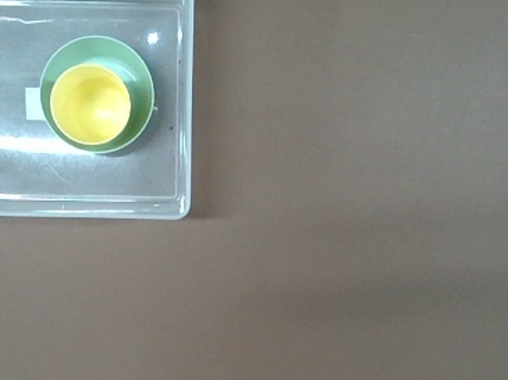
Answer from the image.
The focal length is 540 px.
Q: After turning this image 90 degrees to the right, is the yellow cup in the top or bottom half?
A: Top
Q: Suppose the yellow cup and a cup placed at the exact middle of the image trade positions. Which way does the yellow cup travel, right or left?
A: Right
